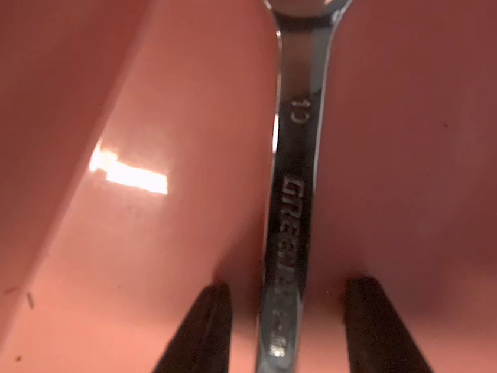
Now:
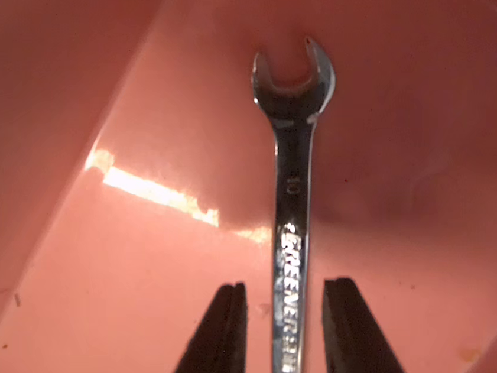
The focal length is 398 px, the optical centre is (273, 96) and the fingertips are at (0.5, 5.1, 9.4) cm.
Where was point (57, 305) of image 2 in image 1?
[70, 311]
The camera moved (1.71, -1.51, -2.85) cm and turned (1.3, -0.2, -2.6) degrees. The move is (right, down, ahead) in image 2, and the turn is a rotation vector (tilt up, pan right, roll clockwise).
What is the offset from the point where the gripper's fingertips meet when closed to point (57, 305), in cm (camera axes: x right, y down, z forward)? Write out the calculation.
In image 1: (70, 311)
Lens distortion: small
With the camera's turn undone = (70, 311) rotated by (-1.3, 0.2, 2.6) degrees = (59, 313)
Parallax in y = 313 - 305 = 8 px, too small to triangulate
Depth ≈ 12.0 cm
Right of the camera ≈ -6.5 cm
Down from the camera ≈ 5.9 cm
From the fingertips = (right, down, depth) - fingertips = (-6.5, 5.9, 12.0) - (0.5, 5.1, 9.4) = (-7.0, 0.8, 2.6) cm
Between the fingers? no
